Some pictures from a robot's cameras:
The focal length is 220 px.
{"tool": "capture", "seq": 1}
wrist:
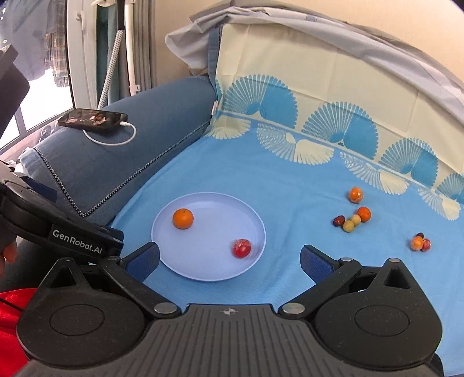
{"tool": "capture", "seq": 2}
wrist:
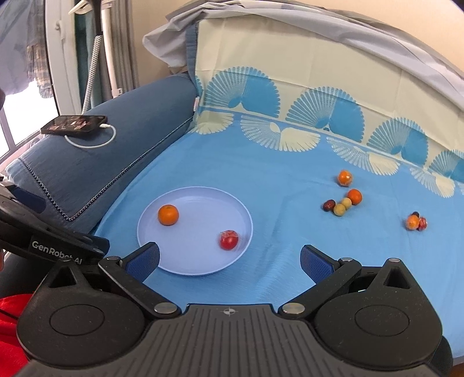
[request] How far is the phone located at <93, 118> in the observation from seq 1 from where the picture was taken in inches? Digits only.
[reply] 14.4
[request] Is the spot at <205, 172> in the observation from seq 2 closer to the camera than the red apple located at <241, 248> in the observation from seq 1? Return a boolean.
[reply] False
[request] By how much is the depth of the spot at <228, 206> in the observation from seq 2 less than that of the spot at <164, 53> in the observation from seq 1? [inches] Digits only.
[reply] 19.6
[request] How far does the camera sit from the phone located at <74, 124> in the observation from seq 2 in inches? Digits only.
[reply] 13.6
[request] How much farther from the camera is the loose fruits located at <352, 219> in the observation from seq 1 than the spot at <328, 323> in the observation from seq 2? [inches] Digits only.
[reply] 14.8
